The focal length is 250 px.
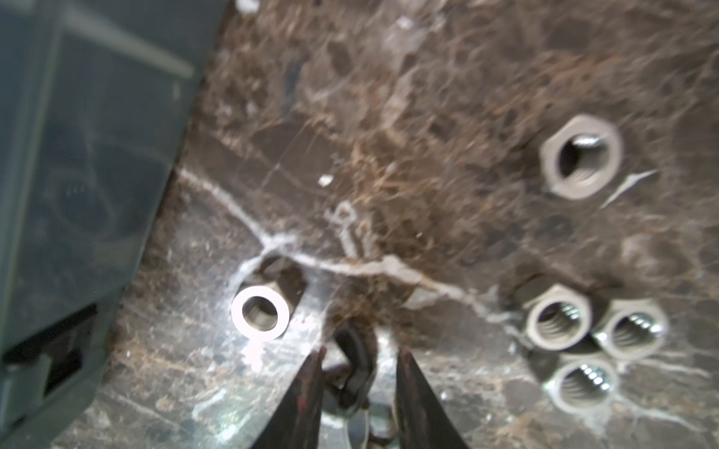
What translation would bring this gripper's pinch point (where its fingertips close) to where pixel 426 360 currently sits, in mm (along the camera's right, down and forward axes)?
(27, 2, 8)

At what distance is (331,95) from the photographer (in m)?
0.084

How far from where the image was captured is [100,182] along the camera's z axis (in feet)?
0.212

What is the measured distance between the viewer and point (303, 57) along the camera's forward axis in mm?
82

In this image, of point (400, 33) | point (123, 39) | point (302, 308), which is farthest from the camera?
point (302, 308)

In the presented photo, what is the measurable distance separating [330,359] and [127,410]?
0.339 feet

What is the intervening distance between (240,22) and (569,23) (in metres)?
0.101

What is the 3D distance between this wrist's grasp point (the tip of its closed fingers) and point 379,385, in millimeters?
21

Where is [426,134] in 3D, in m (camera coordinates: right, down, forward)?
(0.023, -0.028, 0.085)

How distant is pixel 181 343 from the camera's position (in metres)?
0.109

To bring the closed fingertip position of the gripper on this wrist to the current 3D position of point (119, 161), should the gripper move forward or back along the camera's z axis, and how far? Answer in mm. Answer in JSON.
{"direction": "back", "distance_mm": 28}

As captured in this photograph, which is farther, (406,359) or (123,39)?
(406,359)

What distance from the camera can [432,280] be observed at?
9.6 cm

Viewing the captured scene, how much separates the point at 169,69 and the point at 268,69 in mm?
28

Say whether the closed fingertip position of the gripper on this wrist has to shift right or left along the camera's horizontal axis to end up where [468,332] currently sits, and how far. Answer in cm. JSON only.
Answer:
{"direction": "right", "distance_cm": 4.3}

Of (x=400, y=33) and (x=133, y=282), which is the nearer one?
(x=400, y=33)

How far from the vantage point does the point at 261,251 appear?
97 mm

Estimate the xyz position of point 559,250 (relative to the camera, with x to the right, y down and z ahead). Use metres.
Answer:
(0.072, 0.009, 0.091)

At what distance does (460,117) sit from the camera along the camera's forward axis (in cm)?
8.3

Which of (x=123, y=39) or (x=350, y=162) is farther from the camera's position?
(x=350, y=162)

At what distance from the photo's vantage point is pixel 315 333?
10.4 cm

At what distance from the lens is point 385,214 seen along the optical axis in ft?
0.299

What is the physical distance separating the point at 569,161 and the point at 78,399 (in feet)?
0.654

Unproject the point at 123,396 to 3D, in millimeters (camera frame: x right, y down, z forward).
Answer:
(-110, 76, 118)

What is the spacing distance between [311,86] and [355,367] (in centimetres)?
10.1

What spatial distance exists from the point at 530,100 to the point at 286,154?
82 millimetres

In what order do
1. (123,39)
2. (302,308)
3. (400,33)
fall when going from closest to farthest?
(123,39) → (400,33) → (302,308)
